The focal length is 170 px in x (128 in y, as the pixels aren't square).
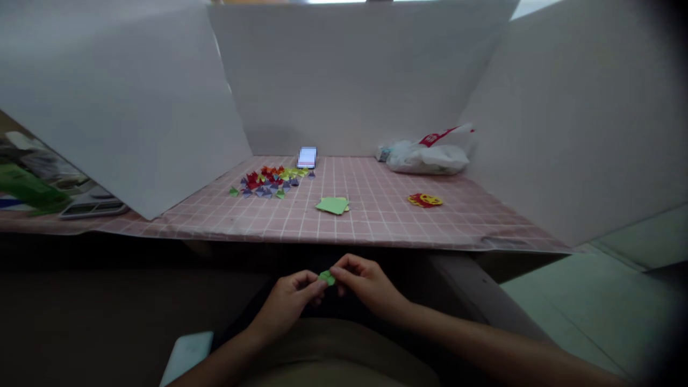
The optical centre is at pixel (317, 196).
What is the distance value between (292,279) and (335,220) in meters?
0.195

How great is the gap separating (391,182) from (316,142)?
47.7 centimetres

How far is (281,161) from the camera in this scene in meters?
0.793

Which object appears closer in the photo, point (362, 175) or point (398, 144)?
point (362, 175)

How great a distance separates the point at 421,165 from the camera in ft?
2.015

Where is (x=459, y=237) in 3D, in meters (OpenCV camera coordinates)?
(0.308, 0.117, 0.363)

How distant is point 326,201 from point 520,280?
546 mm

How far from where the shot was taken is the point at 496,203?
484mm

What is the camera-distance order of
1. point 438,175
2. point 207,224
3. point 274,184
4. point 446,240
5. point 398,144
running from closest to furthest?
1. point 446,240
2. point 207,224
3. point 274,184
4. point 438,175
5. point 398,144

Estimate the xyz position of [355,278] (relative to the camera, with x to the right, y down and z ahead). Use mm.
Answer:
(56, 163, 252)

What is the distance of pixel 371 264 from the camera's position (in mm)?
264

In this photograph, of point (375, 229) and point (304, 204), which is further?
point (304, 204)

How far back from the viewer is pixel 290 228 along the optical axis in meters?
0.390

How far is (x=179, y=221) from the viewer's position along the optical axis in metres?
0.418

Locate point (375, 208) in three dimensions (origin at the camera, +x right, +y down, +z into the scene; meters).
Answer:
(0.159, 0.042, 0.458)

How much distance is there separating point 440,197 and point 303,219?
417 millimetres

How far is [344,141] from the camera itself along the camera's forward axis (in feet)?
2.796

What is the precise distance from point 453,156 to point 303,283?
66.3 cm

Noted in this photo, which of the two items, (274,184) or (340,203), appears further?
(274,184)

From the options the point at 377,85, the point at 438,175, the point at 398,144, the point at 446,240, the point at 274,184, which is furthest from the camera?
the point at 377,85

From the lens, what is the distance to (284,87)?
831mm

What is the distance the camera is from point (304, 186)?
1.882ft

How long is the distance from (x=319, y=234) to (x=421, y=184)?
1.469ft
